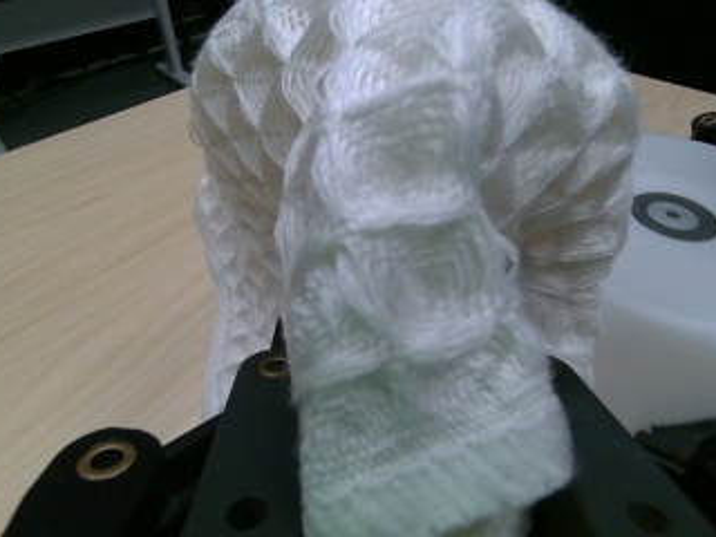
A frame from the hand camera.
(1) What distance is the point at <368, 45> from the camera at? Give it in centimetres. Answer in JSON.
Solution: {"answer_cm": 7.0}
(2) Is it the case that the point at <408, 142> lies farther from the camera than the point at <48, 146>? Answer in JSON.
Solution: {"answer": false}
(3) Find the depth of the point at <7, 486>. Give it in centimetres. Answer in JSON.
Solution: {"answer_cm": 18.4}
